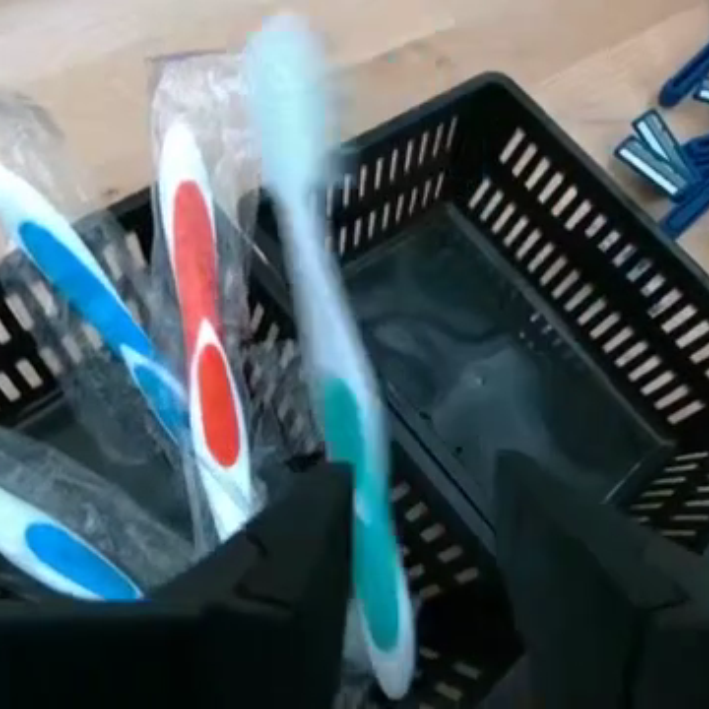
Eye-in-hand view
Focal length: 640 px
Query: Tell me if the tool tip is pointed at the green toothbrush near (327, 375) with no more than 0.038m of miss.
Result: Yes.
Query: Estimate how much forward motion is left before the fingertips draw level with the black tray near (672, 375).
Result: 0.109m.
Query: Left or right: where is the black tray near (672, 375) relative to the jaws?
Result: Right.
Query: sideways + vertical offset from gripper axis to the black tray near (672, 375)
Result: Right by 0.097m, then down by 0.025m.
